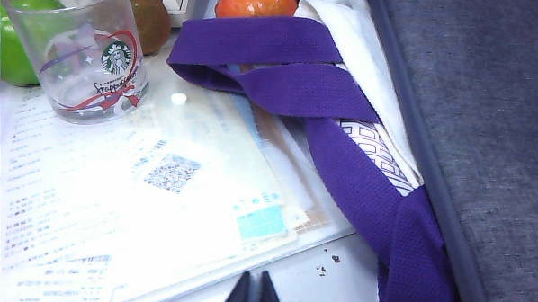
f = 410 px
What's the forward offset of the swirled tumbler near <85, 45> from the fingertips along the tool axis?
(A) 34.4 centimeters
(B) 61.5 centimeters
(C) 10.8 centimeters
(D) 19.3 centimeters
(D) 19.3 centimeters
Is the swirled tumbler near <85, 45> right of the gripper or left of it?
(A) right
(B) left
(B) left
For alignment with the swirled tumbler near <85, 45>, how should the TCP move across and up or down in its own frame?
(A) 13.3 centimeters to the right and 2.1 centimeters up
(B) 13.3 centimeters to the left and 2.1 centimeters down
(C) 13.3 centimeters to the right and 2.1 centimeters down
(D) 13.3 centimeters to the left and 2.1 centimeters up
(B) 13.3 centimeters to the left and 2.1 centimeters down
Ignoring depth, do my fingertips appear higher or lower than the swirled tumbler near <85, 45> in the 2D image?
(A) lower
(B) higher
(A) lower
